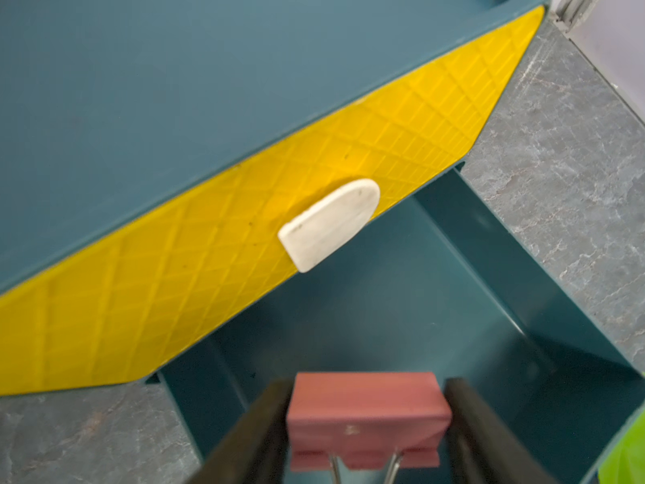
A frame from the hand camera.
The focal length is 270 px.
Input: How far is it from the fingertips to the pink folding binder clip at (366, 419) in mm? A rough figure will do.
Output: ~22 mm
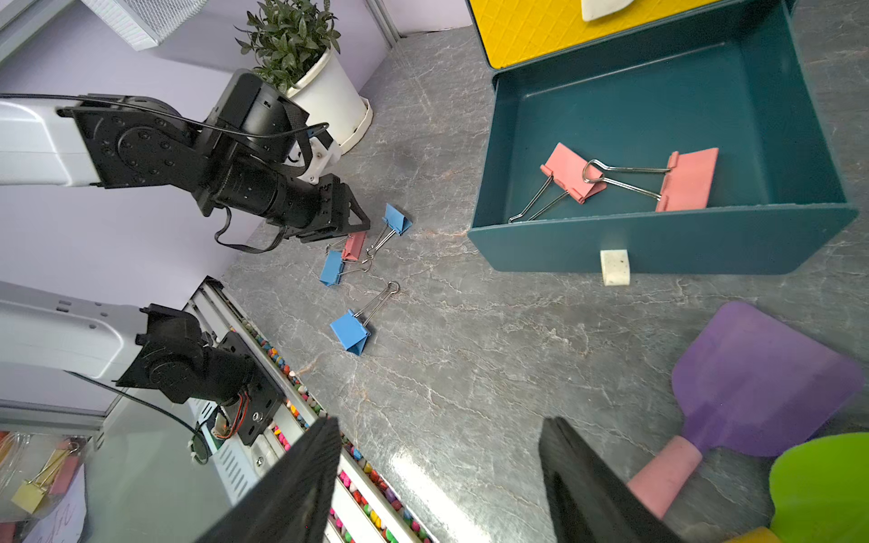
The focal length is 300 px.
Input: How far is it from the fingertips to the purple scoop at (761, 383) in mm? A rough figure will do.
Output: ~246 mm
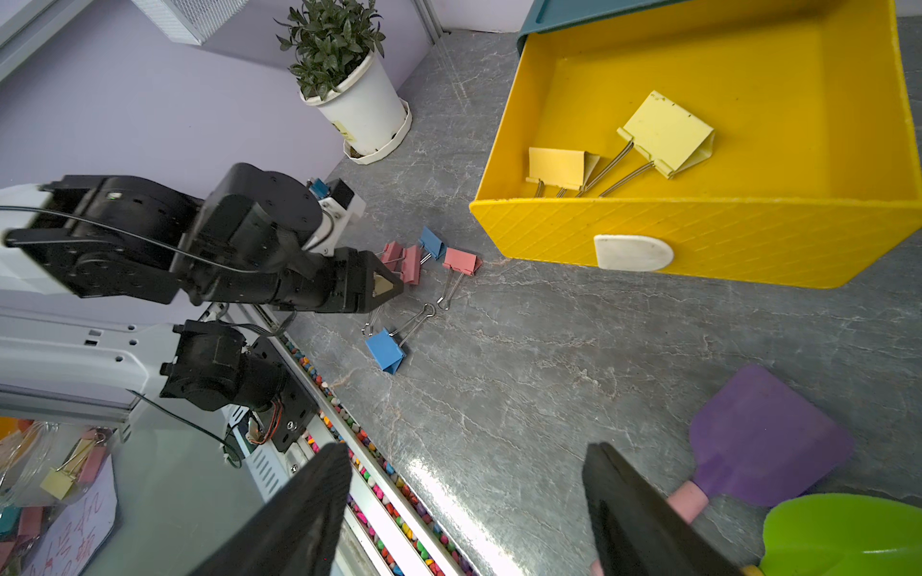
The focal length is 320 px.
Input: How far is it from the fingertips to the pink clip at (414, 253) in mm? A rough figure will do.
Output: ~384 mm
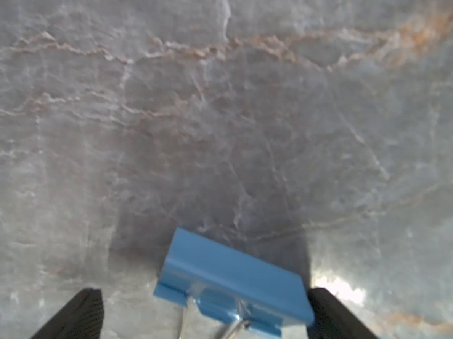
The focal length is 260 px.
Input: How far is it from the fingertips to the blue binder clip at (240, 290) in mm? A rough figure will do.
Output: ~20 mm
